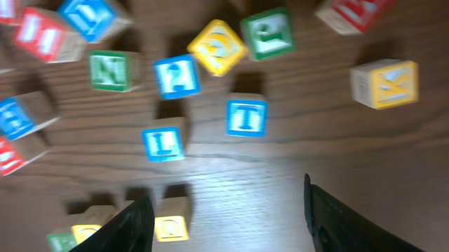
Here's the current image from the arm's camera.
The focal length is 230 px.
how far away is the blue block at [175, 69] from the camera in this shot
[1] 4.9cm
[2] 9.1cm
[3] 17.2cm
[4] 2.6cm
[3]
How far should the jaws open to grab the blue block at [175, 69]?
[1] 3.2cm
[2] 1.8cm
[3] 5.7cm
[1]
